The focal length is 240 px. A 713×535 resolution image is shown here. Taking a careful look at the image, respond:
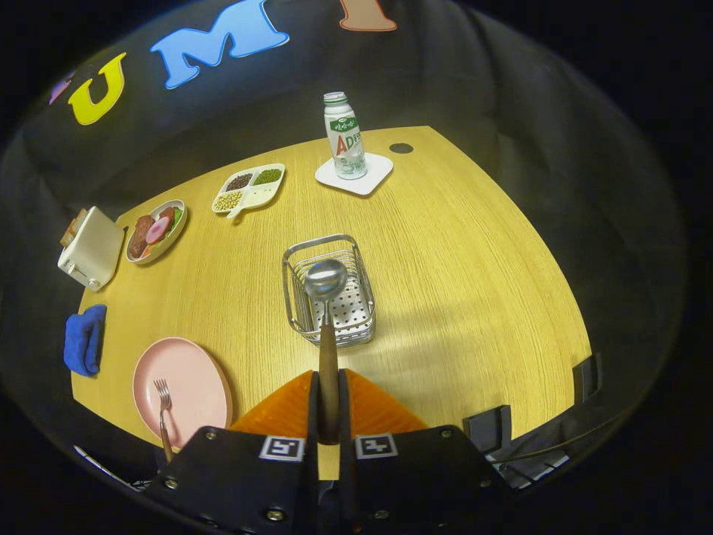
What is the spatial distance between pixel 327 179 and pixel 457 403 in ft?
1.534

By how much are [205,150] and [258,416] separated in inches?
30.37

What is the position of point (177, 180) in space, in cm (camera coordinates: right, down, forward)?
(-56.8, -33.5, 58.5)

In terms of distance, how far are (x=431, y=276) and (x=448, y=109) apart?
0.626 m

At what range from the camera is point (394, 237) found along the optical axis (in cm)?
35.0

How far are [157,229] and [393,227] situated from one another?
1.655ft

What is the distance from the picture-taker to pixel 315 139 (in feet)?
1.998

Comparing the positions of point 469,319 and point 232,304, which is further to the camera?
point 232,304

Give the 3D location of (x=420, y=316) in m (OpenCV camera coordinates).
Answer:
(0.076, 0.065, 0.275)

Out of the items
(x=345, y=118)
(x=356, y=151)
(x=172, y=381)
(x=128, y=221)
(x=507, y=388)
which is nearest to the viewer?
(x=507, y=388)

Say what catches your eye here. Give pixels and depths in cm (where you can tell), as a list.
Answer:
- pink plate (182,388): 23.3 cm
- white coaster (365,186): 42.2 cm
- wire cutlery holder (353,315)
- white toaster (90,247)
- blue cloth (86,339)
- bottle (344,135): 36.5 cm

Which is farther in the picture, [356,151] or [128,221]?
[128,221]

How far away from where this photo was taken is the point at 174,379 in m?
0.239

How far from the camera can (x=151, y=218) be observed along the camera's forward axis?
45.1 cm

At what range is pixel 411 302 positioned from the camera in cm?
28.7

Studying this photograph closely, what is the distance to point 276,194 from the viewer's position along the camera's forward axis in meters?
0.454

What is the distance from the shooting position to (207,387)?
0.233 m

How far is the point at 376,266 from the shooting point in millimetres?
324
